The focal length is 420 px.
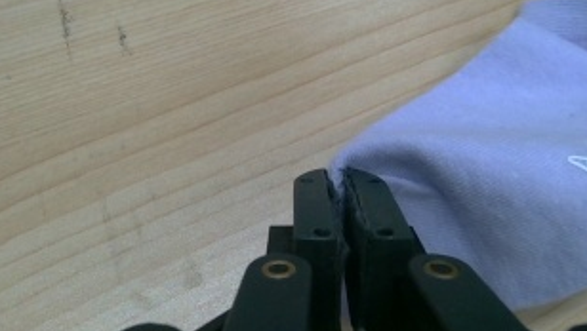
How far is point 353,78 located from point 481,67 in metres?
0.04

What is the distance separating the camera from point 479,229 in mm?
104

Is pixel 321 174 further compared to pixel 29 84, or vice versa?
pixel 29 84

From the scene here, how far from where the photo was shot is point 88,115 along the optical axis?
0.15m

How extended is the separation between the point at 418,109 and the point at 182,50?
0.300ft

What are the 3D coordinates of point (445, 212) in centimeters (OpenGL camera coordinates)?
(4.1, -1.3, -11.1)

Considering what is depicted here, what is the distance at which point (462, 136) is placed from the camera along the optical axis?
0.12 metres

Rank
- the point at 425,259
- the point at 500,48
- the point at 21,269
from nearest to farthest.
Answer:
1. the point at 425,259
2. the point at 21,269
3. the point at 500,48

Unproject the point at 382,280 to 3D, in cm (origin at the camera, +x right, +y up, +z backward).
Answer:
(1.6, -2.1, -7.6)

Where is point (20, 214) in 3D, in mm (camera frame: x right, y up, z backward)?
(-90, -16, -134)

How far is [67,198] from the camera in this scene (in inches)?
5.35

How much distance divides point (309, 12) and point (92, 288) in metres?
0.13

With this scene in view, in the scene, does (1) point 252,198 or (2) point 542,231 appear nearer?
(2) point 542,231

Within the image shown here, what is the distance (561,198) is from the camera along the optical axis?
98 millimetres

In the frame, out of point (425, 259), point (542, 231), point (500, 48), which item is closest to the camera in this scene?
point (425, 259)

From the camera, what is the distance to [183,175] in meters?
0.14

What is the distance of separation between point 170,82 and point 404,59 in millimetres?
88

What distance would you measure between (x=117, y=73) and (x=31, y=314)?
8.8 cm

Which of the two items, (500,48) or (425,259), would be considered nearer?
(425,259)

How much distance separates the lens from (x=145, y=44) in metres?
0.16

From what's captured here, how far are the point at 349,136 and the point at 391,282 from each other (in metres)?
0.07

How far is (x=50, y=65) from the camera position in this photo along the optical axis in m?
0.16

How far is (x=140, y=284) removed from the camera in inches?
4.87
